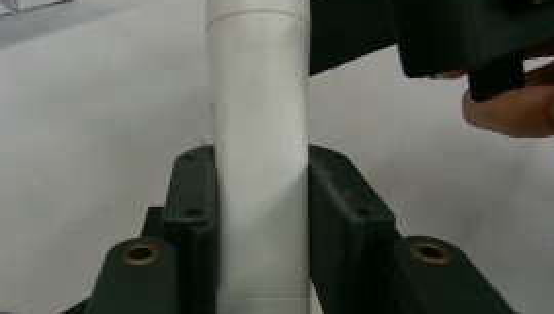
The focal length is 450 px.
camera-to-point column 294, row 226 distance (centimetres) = 8
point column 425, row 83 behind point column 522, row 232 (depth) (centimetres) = 9
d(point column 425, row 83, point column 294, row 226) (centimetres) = 29
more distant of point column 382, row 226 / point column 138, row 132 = point column 138, row 132
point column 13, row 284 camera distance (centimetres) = 14
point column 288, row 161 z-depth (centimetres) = 8
